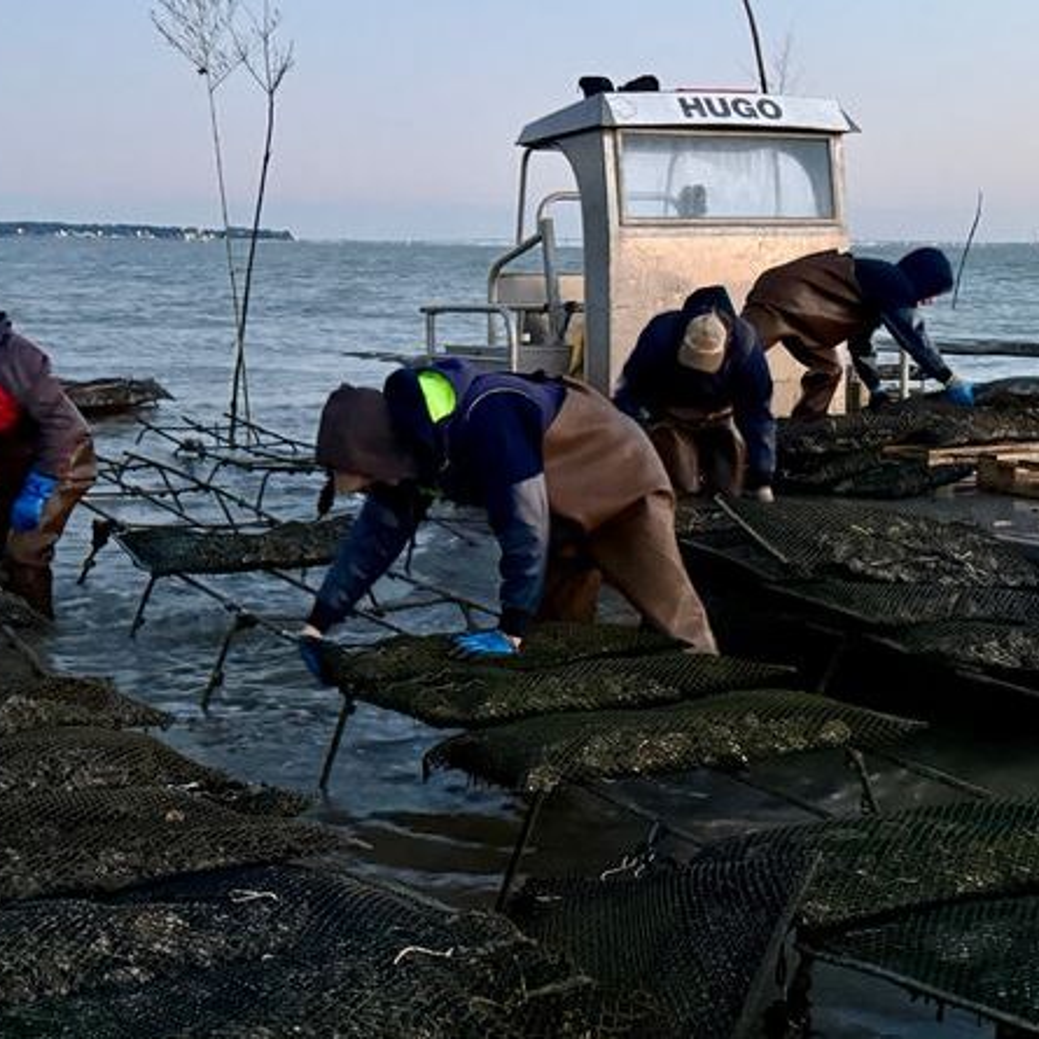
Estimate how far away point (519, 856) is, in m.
4.678
